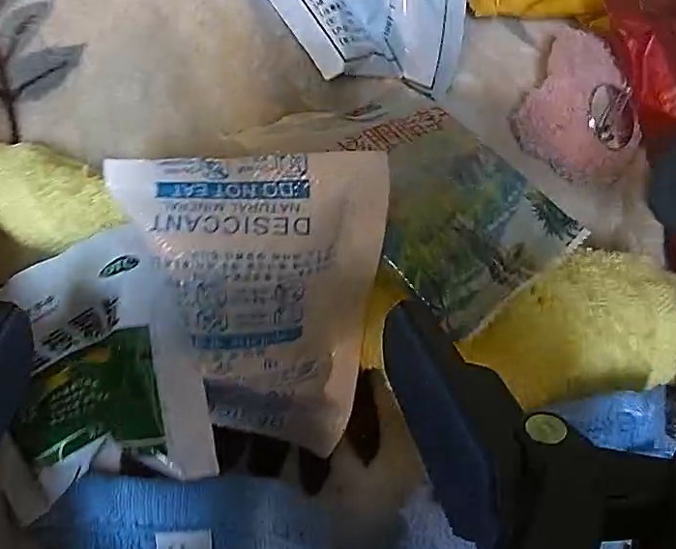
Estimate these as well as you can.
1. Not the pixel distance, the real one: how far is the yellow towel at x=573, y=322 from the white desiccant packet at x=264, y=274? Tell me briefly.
~8.1 centimetres
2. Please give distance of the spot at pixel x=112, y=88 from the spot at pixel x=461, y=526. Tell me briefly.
Looks like 15.7 centimetres.
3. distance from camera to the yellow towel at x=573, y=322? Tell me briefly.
Maybe 14.7 centimetres.
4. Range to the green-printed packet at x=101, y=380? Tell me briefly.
Roughly 13.9 centimetres from the viewpoint.
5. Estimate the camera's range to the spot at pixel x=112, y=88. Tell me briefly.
17.0 centimetres or so.
